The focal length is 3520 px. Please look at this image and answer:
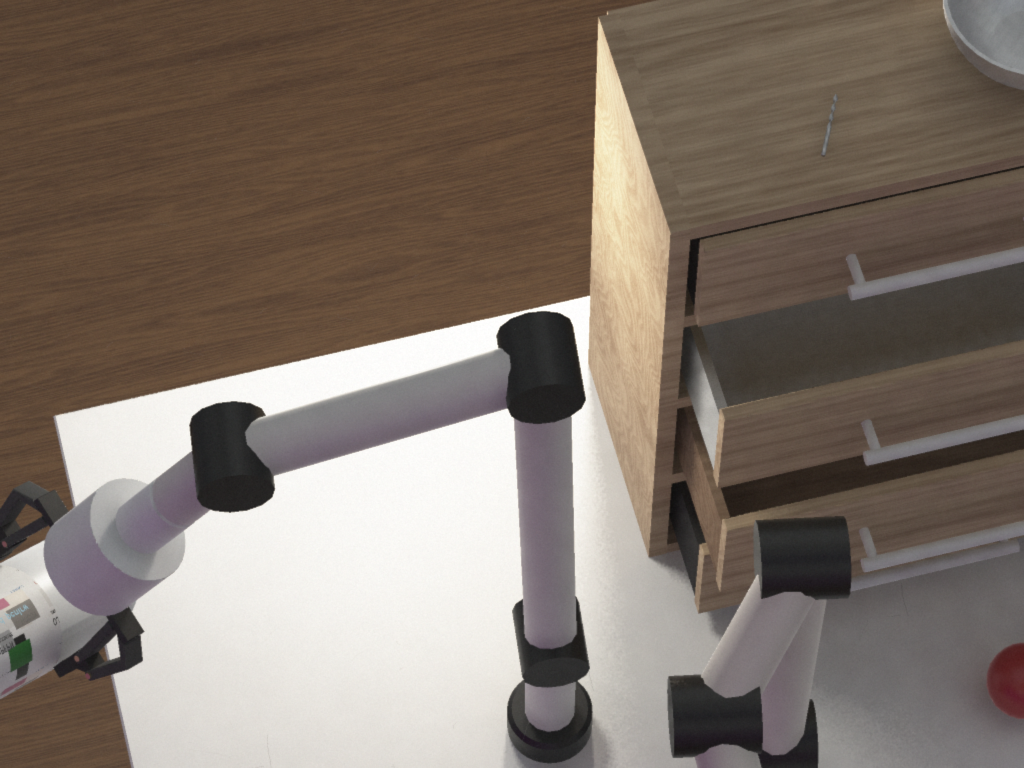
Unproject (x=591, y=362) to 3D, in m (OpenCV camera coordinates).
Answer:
(0.069, -0.019, 3.058)

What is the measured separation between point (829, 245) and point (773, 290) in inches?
2.43

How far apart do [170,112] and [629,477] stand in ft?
4.847

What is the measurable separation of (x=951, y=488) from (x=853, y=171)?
0.318m

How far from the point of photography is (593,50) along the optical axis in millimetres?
4354

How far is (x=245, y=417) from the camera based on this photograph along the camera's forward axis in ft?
7.899

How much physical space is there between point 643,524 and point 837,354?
0.933 feet

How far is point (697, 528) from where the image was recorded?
9.456 ft

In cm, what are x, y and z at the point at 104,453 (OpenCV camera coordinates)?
(-35.1, 6.0, 303.6)

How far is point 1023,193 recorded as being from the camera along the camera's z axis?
2594 millimetres

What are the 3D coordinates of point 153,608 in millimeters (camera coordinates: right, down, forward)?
(-302, 189, 2962)

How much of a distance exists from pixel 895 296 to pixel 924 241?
0.605 ft

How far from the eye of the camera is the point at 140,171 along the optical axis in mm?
4268

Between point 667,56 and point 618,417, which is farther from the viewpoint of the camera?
point 618,417

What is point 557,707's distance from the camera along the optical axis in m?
2.829

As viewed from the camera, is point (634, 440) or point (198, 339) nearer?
point (634, 440)

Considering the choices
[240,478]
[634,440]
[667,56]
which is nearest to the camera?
[240,478]

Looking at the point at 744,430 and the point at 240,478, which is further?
the point at 744,430

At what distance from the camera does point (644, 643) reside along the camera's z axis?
2.945 metres

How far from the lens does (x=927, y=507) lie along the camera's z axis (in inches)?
109.14

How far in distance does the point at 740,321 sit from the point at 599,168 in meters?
0.165

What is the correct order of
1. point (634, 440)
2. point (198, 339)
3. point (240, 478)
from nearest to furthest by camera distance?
1. point (240, 478)
2. point (634, 440)
3. point (198, 339)

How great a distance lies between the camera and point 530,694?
9.262 ft
